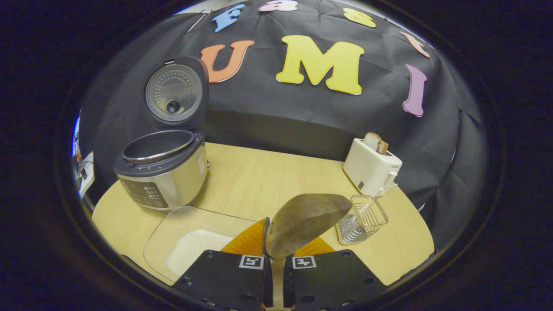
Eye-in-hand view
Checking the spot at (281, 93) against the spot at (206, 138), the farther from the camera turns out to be the spot at (206, 138).
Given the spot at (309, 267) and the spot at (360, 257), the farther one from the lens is the spot at (360, 257).
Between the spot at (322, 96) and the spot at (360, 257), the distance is 0.605 m.
